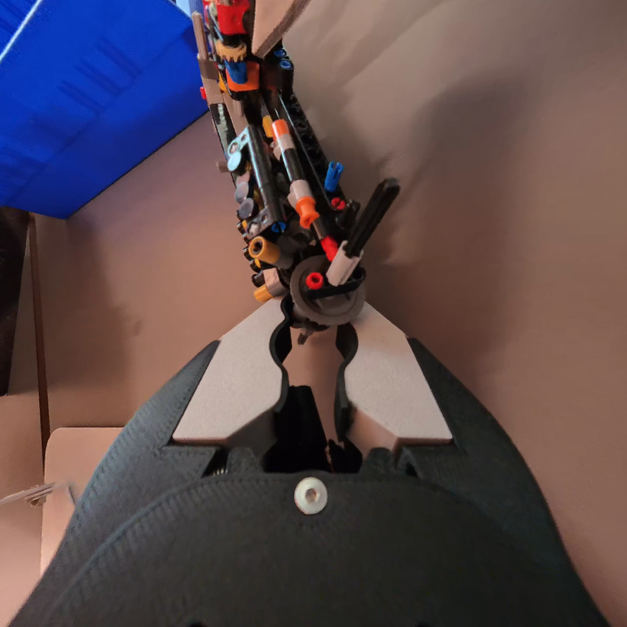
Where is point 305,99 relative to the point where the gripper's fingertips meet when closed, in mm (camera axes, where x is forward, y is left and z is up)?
(38, 6, 139)

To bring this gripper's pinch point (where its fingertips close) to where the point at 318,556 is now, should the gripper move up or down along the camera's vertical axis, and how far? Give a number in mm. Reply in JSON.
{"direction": "down", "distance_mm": 54}

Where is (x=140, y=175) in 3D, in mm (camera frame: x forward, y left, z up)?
(265, 174, 139)

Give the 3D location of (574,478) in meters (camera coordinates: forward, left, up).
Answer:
(0.112, -0.111, -0.070)

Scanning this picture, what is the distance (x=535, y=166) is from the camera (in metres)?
0.128

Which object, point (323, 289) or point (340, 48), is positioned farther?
point (340, 48)

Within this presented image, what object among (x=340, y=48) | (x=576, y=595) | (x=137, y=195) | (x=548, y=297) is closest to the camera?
(x=576, y=595)

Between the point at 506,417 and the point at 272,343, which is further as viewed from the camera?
the point at 506,417

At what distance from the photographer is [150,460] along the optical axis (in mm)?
58

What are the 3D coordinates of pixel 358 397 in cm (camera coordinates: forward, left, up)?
(7.3, -1.2, -2.3)

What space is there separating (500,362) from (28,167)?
0.399 metres

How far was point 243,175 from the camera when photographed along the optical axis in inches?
4.20

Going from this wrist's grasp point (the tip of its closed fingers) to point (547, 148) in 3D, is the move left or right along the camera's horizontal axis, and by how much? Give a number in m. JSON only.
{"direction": "right", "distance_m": 0.113}

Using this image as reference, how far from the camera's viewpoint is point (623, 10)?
11.9cm

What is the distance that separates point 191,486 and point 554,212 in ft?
0.573

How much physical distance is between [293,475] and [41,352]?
41.6 centimetres

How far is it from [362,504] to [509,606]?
23 millimetres

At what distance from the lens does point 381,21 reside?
0.557 ft

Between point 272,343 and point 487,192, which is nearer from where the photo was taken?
point 272,343

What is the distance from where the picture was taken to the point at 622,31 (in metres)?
0.119

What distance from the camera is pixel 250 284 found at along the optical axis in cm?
19.4

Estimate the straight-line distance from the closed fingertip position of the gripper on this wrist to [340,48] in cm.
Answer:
17.1

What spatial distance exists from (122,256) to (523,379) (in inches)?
13.22

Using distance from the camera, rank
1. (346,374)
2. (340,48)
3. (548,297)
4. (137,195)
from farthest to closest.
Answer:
1. (137,195)
2. (340,48)
3. (548,297)
4. (346,374)

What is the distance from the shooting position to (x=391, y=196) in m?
0.063

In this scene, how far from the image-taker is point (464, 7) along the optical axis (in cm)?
14.9

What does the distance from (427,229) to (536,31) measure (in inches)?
4.26
